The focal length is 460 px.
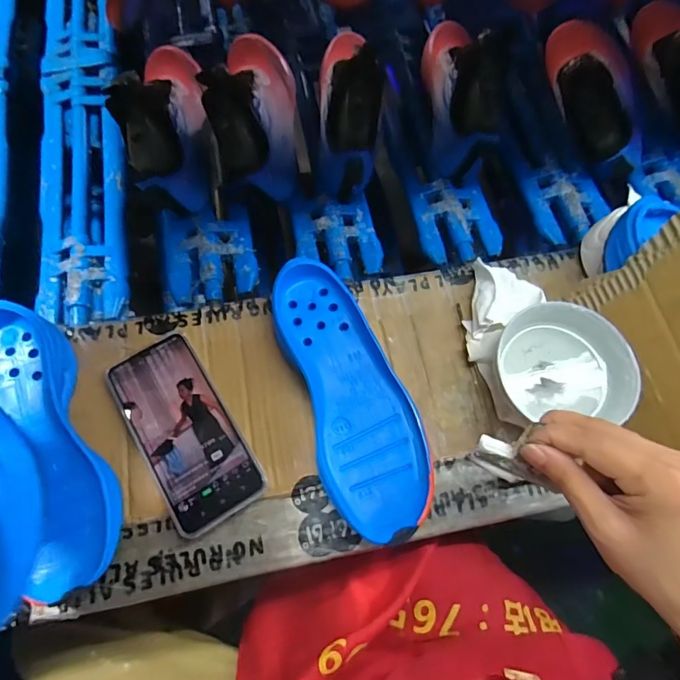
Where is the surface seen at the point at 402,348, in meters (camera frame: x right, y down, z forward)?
(0.059, 0.008, 0.429)

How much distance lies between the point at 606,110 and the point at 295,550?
1.889 feet

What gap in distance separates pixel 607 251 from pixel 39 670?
0.685m

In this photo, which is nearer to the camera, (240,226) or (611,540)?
(611,540)

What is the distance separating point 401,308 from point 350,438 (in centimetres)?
13.8

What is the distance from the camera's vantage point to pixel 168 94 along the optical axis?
48.0cm

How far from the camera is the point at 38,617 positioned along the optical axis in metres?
0.347

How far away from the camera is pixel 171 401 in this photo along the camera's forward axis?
388mm

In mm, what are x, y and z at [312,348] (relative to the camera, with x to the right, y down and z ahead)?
(-24, 8, 396)

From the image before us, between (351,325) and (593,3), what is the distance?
63.7 centimetres

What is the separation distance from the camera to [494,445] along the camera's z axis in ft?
1.024

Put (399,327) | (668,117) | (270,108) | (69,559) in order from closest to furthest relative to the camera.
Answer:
(69,559) → (399,327) → (270,108) → (668,117)

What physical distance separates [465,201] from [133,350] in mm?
399

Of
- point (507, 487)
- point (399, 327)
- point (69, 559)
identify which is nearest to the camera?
point (69, 559)

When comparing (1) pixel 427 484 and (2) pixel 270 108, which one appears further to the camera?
(2) pixel 270 108

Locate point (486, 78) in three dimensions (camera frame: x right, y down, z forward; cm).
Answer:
(15.6, -27.8, 48.6)

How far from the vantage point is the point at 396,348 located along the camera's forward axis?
1.406 ft

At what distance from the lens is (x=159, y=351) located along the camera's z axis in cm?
40.6

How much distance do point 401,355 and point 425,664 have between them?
0.261 meters

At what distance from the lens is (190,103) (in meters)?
0.501

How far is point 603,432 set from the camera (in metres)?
0.274

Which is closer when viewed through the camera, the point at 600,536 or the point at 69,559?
the point at 600,536

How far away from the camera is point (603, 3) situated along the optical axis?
25.45 inches
